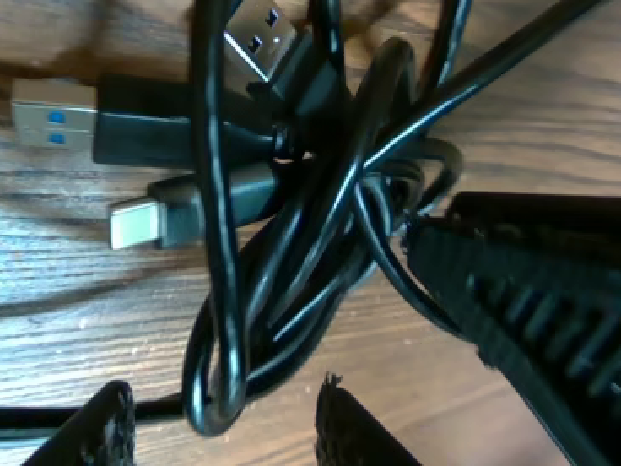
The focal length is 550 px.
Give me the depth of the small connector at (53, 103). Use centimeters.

8.9

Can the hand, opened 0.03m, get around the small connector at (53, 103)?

yes

